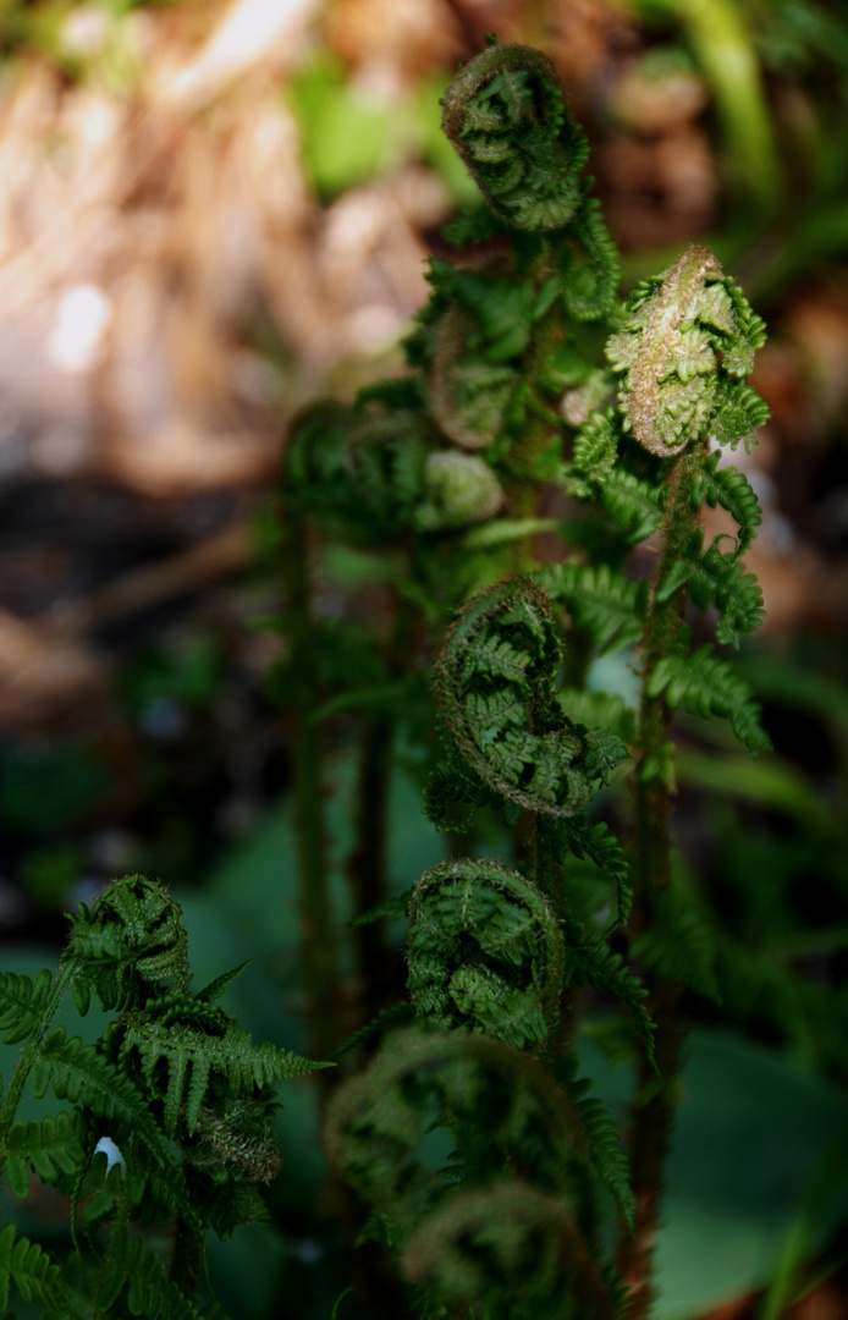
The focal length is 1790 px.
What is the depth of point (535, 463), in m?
0.42
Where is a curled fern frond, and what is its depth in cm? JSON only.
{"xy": [462, 1100], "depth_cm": 28.6}
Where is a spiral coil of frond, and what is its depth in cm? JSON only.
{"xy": [484, 952], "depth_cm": 32.0}
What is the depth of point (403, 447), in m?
0.43
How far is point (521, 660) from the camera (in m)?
0.33
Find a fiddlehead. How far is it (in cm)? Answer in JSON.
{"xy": [517, 703], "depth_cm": 32.6}
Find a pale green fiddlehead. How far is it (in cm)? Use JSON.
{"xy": [688, 358], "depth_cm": 33.4}
